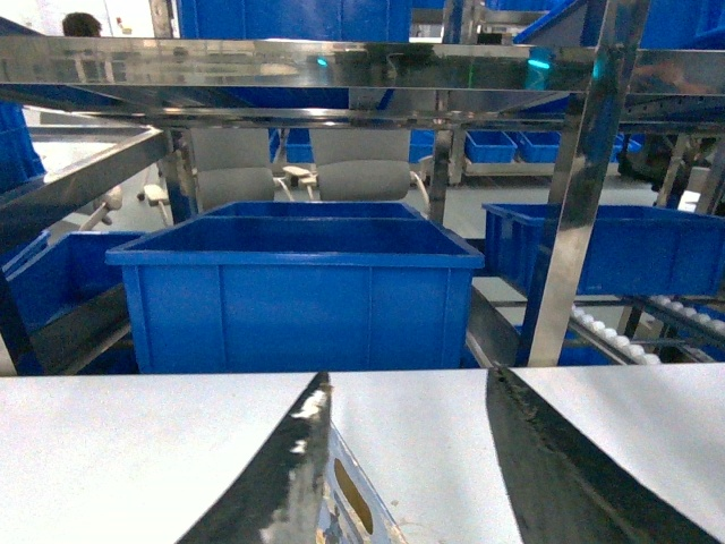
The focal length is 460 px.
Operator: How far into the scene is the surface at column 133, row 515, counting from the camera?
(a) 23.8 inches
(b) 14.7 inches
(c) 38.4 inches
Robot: (b) 14.7 inches
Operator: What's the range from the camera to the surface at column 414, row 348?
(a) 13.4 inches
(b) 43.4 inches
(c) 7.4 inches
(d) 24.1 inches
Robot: (d) 24.1 inches
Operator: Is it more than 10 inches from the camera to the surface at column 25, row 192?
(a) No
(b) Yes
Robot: (b) Yes
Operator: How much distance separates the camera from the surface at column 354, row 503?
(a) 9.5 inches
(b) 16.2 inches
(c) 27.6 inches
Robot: (a) 9.5 inches
